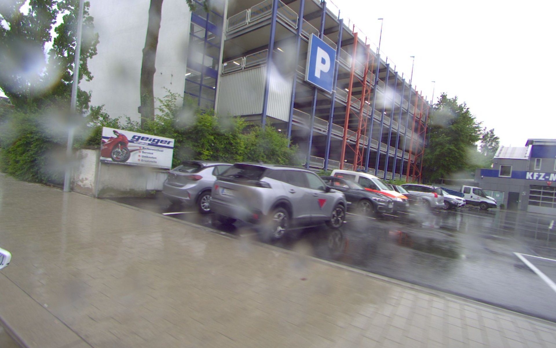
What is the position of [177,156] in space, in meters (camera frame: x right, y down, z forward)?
(-3.87, -0.92, 10.86)

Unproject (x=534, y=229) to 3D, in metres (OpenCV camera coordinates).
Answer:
(30.68, 5.46, 34.35)

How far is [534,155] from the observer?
37.3 metres

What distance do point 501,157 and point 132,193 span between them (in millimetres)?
43269

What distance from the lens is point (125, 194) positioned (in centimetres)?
906

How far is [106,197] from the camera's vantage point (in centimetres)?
857

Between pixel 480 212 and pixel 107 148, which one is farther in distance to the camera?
pixel 480 212

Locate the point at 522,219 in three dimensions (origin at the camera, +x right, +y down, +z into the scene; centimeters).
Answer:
(2972, 448, 3486)

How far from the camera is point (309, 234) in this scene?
23.1ft

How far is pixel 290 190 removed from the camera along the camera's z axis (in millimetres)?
6151

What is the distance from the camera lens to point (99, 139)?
29.5ft

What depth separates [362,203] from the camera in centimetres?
1207

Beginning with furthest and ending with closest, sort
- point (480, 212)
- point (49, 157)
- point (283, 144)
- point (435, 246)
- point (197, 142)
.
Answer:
1. point (480, 212)
2. point (283, 144)
3. point (197, 142)
4. point (49, 157)
5. point (435, 246)

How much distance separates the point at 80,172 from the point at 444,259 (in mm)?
10115

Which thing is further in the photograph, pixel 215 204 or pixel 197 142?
pixel 197 142

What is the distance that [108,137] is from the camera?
8489mm

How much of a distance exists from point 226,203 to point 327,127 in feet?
63.7

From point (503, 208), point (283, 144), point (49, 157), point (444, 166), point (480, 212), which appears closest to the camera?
point (49, 157)

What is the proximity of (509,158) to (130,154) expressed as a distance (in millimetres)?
43362

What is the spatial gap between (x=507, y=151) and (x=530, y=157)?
269 cm

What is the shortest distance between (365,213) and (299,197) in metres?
6.42

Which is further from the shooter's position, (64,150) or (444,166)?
(444,166)

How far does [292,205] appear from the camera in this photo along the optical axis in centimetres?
626
